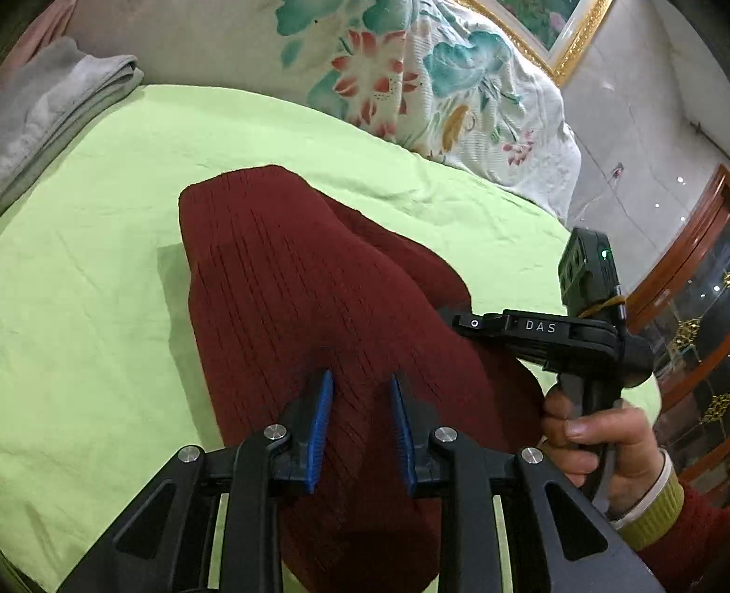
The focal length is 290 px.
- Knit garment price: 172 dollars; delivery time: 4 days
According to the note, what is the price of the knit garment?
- The knit garment's price is 172 dollars.
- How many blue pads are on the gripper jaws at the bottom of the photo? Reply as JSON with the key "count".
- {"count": 2}
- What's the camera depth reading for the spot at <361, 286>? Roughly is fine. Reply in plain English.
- Along the camera's viewing axis, the spot at <361, 286> is 0.15 m out.
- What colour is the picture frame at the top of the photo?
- The picture frame is gold.
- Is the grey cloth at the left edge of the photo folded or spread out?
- The grey cloth is folded.
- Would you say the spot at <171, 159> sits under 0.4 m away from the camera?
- Yes.
